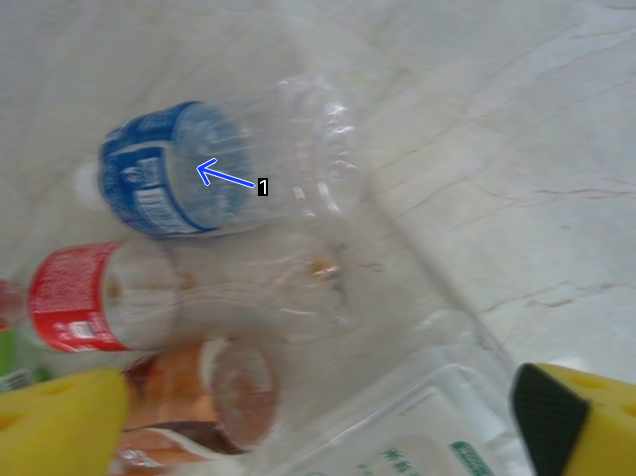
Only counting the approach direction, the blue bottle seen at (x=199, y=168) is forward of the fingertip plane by 9.5 cm.
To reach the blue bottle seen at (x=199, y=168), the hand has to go left.
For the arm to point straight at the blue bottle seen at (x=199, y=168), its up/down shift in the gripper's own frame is 2.6 cm up.
